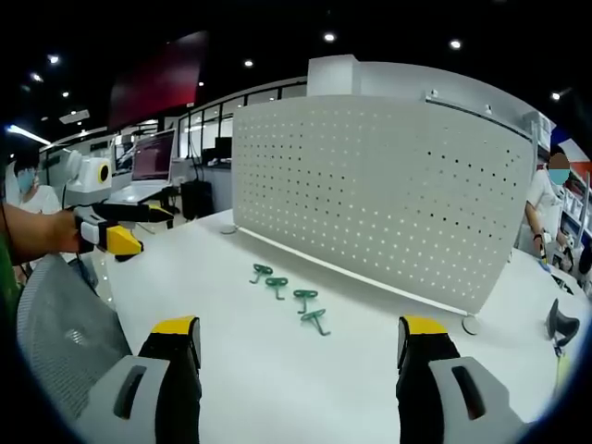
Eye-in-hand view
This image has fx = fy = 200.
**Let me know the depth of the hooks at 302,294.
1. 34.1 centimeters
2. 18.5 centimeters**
1

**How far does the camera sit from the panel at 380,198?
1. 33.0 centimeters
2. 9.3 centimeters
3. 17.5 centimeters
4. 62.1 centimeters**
1

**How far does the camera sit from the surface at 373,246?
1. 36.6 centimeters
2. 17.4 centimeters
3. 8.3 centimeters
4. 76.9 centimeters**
1

